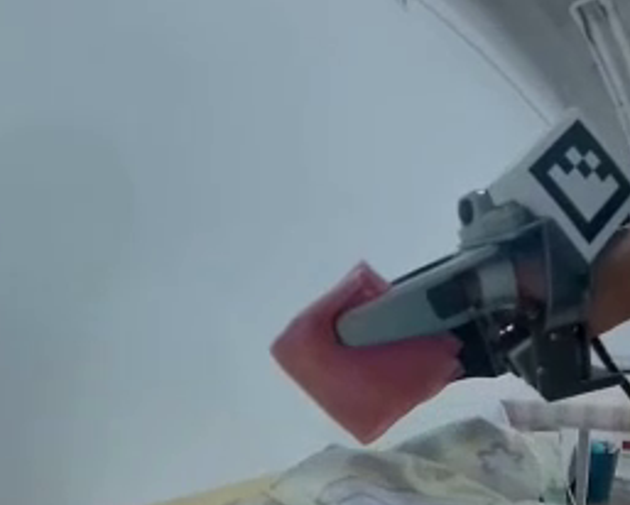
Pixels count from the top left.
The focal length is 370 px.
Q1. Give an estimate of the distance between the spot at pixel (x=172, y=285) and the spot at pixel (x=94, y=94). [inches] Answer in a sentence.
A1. Measured point to point, the spot at pixel (x=172, y=285) and the spot at pixel (x=94, y=94) are 12.9 inches apart.

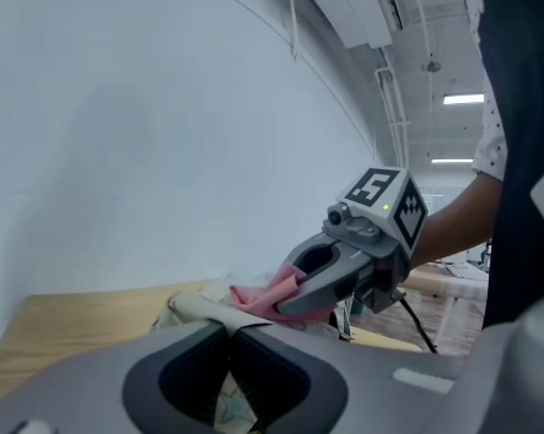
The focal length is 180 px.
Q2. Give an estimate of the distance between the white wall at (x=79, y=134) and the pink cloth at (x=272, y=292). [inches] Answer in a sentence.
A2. Measured point to point, the white wall at (x=79, y=134) and the pink cloth at (x=272, y=292) are 21.7 inches apart.

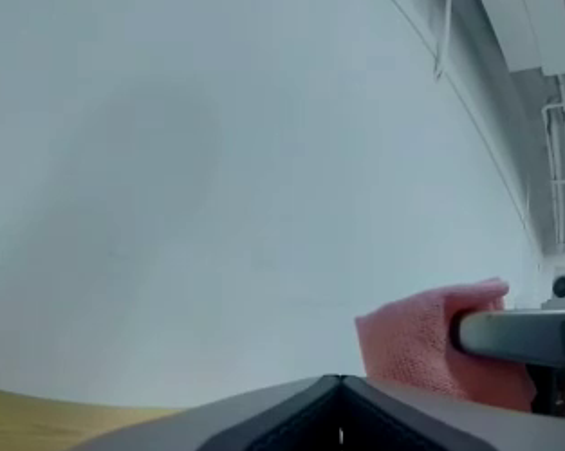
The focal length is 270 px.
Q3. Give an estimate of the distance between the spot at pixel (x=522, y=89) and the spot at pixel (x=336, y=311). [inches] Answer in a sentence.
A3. Measured point to point, the spot at pixel (x=522, y=89) and the spot at pixel (x=336, y=311) are 105.8 inches apart.

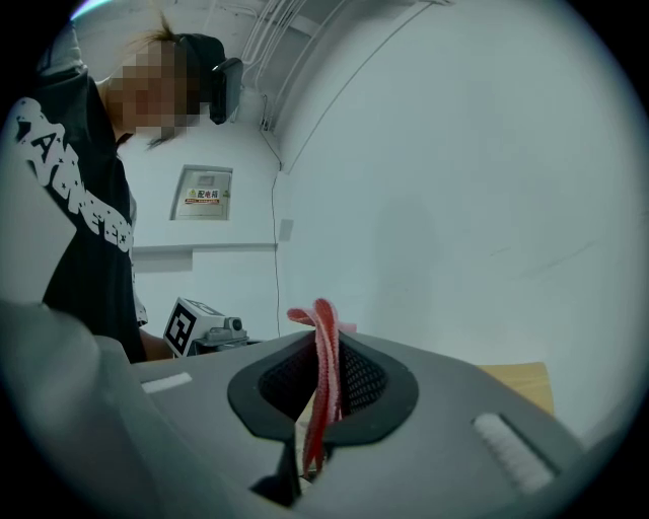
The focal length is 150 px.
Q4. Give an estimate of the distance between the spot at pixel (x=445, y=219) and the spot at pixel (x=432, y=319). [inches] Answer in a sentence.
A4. Measured point to point, the spot at pixel (x=445, y=219) and the spot at pixel (x=432, y=319) are 12.1 inches apart.

